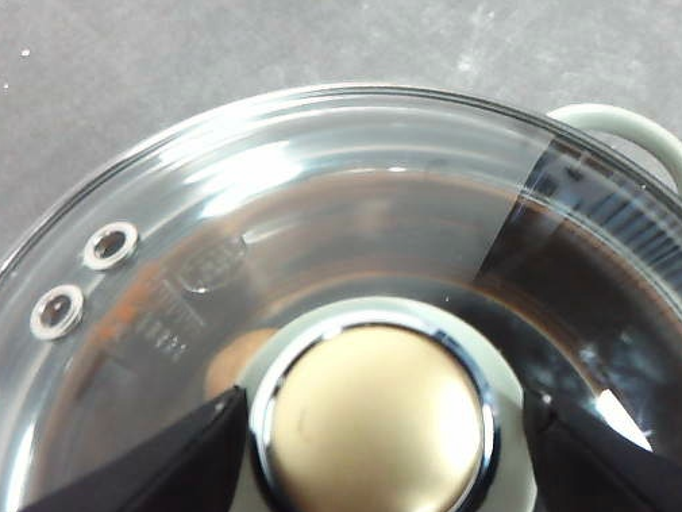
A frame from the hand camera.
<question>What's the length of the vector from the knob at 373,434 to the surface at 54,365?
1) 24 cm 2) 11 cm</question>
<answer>2) 11 cm</answer>
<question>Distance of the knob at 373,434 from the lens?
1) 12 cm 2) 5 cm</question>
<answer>1) 12 cm</answer>
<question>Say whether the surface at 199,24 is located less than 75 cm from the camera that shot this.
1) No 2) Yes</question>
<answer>2) Yes</answer>
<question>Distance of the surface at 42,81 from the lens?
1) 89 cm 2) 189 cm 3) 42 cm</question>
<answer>3) 42 cm</answer>
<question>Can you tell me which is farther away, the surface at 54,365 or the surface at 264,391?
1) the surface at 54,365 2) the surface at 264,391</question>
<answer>1) the surface at 54,365</answer>
